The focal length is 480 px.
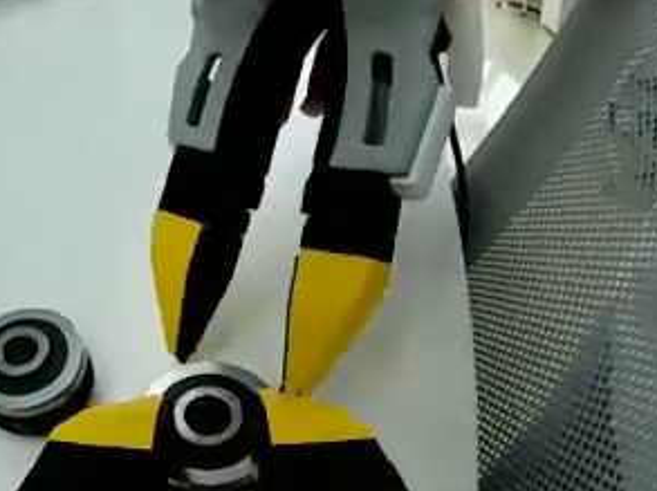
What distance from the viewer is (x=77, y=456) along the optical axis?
0.073 meters

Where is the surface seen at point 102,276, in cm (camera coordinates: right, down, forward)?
(-9.2, 1.5, 18.0)

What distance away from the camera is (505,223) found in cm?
23.3

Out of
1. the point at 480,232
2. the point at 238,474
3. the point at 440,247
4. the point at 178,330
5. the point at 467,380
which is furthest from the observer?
the point at 480,232

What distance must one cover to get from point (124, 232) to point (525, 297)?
18.6 cm

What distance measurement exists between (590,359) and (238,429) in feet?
0.432

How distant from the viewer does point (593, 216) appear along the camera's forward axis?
0.186m

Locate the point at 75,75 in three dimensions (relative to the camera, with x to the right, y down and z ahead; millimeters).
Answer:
(-203, -137, 327)

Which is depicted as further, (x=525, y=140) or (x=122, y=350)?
(x=525, y=140)

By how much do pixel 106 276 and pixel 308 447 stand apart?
0.431ft

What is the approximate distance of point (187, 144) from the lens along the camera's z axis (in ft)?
0.479

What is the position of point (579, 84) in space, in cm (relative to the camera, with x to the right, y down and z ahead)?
(13.0, -7.4, 20.5)

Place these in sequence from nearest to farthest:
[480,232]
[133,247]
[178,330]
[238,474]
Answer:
[238,474], [178,330], [133,247], [480,232]

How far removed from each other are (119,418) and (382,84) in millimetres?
109

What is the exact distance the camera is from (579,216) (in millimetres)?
193

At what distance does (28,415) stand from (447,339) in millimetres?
149

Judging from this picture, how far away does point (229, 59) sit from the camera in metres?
0.142

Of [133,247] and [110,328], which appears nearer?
[110,328]

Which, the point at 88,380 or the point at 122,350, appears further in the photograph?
the point at 122,350

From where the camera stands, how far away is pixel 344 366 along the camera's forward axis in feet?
0.548

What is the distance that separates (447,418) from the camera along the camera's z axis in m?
0.155

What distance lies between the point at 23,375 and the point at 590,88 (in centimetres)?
26.1

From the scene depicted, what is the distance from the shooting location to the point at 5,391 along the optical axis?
0.376ft
